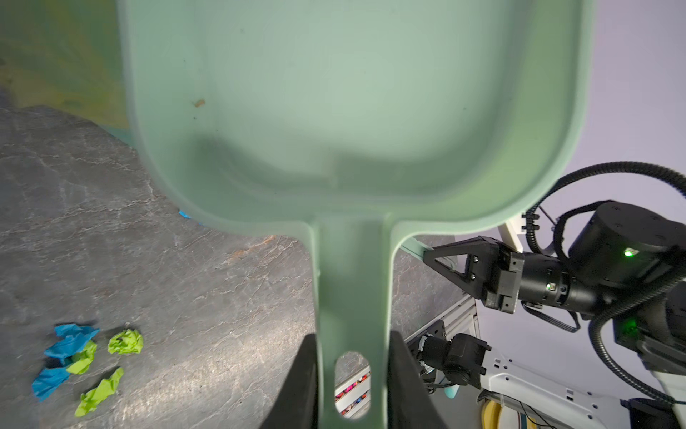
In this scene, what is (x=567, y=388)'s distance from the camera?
1.323 feet

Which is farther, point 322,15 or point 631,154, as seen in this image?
point 631,154

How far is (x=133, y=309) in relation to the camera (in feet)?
0.891

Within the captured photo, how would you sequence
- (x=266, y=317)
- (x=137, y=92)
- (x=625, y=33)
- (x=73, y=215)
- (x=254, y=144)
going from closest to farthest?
(x=137, y=92), (x=254, y=144), (x=73, y=215), (x=266, y=317), (x=625, y=33)

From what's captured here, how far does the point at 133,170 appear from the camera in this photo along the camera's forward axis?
11.17 inches

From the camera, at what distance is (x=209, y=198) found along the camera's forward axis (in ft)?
0.270

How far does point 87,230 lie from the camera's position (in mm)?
255

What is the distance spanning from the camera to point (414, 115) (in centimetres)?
8.7

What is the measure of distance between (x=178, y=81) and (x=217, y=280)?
30.1 centimetres

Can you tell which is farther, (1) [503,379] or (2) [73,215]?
(1) [503,379]

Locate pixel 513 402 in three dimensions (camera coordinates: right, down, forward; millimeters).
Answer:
(312, 337, 454)

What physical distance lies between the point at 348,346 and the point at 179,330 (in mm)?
313

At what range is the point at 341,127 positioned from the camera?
0.296 feet

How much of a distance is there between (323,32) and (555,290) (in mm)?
342

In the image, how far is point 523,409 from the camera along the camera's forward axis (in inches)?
17.48

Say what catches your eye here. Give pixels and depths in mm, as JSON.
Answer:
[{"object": "dustpan", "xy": [352, 111], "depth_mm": 88}]

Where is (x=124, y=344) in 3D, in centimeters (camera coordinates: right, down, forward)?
(-23.7, 13.3, 25.7)

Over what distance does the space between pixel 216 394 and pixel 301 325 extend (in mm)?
136
